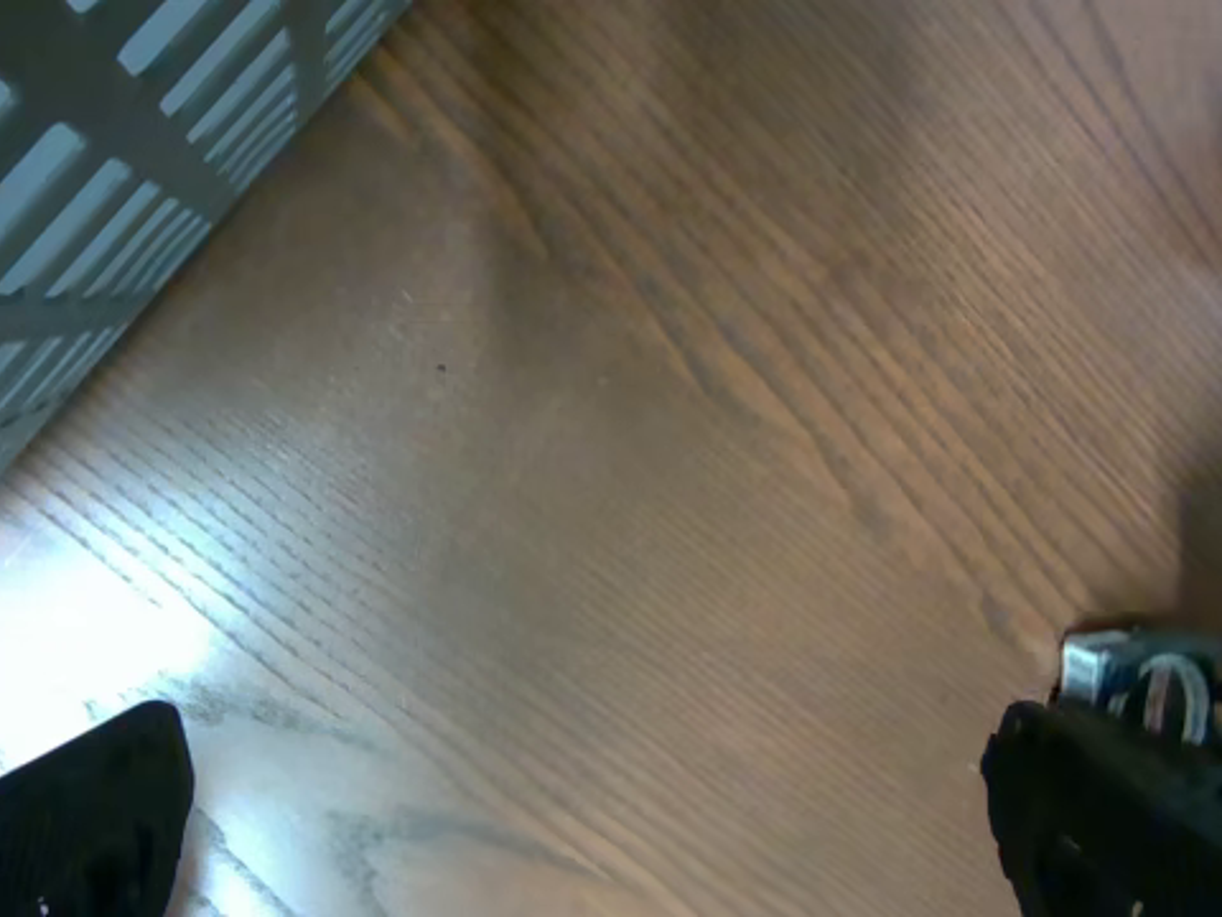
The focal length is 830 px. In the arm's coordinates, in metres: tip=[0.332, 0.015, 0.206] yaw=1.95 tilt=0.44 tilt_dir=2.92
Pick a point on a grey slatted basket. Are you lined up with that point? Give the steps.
Grey slatted basket: pixel (19, 143)
Going straight down, the gripper lands at: (427, 495)
Gap right in the picture ≈ -0.067 m
Gap up in the picture ≈ 0.074 m
Picture right, in the arm's axes = (cos(yaw), sin(yaw)) = (cos(1.95), sin(1.95)) = (-0.370, 0.929)
Picture up, in the arm's axes = (-sin(yaw), cos(yaw)) = (-0.929, -0.370)
Move = gap right × picture right + gap up × picture up = -0.067 × (-0.370, 0.929) + 0.074 × (-0.929, -0.370) = (-0.044, -0.090) m
Goal = tip + move = (0.332, 0.015) + (-0.044, -0.090) = (0.288, -0.075) m
Length of the move = √((-0.044)² + (-0.090)²) = 0.100 m
Lined up (within 0.02 m)? 0.100 ≥ 0.02, so no
